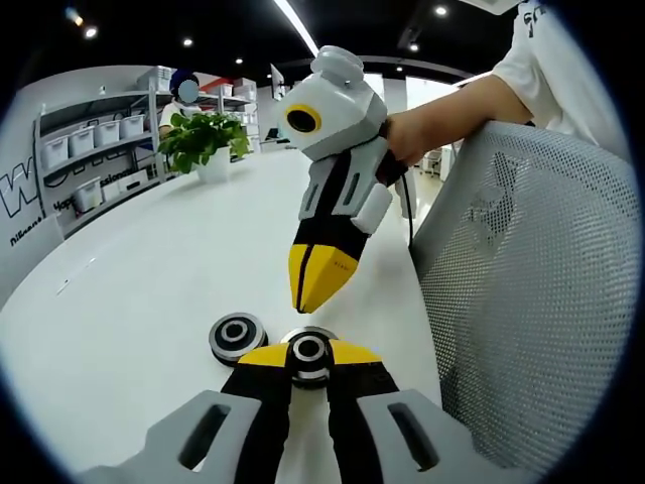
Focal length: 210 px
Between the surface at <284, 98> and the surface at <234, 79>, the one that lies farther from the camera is the surface at <234, 79>.
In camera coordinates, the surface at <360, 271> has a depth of 0.219 m.
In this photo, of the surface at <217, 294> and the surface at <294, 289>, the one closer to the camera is the surface at <294, 289>.
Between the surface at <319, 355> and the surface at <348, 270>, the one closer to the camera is the surface at <319, 355>.
